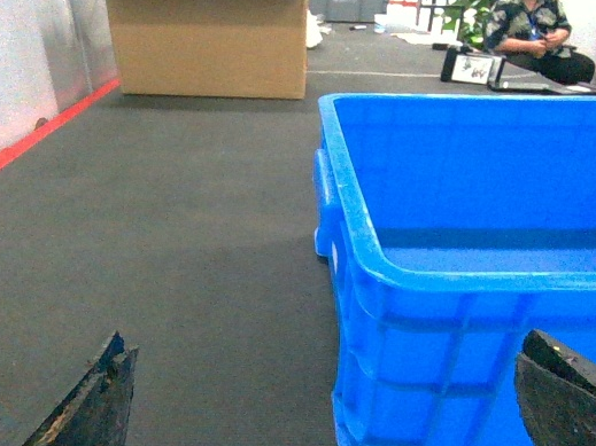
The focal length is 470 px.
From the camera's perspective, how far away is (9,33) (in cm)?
85.4

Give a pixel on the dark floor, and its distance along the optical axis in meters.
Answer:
(171, 245), 0.547 meters

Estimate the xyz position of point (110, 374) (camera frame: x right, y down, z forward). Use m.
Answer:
(-0.037, 0.030, 0.089)

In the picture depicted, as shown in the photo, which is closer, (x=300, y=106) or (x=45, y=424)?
(x=45, y=424)

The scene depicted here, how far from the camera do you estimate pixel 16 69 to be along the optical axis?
34.39 inches

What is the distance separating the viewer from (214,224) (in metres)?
0.601

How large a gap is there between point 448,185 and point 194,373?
0.348 metres

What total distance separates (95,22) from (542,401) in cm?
136.6

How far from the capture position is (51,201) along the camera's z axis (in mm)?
650

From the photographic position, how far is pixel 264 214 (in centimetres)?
62.5

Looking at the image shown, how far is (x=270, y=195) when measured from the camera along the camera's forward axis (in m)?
0.684

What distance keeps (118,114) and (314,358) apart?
82.6cm

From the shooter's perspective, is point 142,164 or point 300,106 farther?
point 300,106

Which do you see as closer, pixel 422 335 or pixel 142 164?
pixel 422 335

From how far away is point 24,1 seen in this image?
89.8 cm

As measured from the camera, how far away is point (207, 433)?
0.323 meters

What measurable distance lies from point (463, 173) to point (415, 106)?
101mm

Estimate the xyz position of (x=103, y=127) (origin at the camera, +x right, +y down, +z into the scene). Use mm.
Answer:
(-391, -192, 934)
